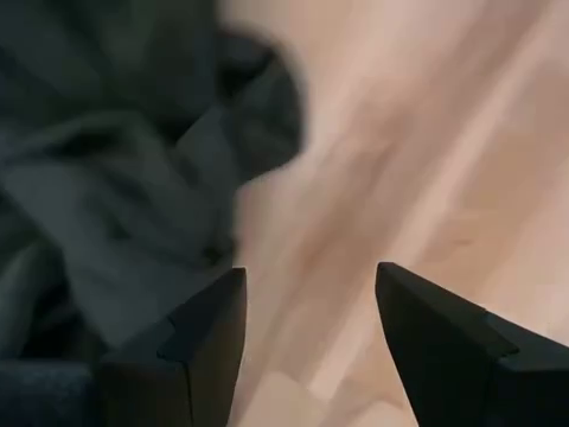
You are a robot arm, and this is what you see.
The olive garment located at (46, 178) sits 17.4 centimetres from the camera.
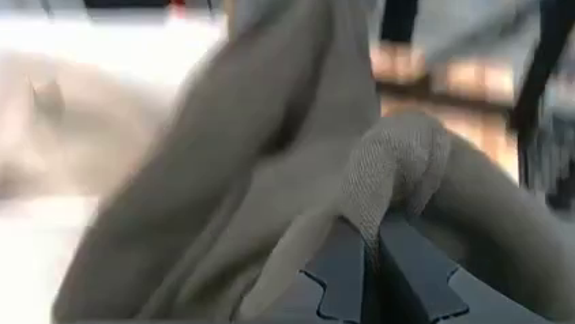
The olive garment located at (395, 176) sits 10.4 centimetres from the camera.
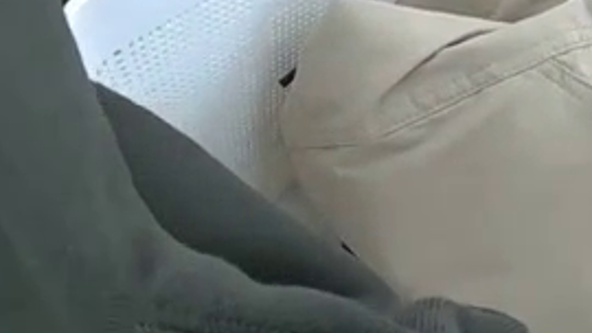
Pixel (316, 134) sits 28.5 centimetres from the camera.
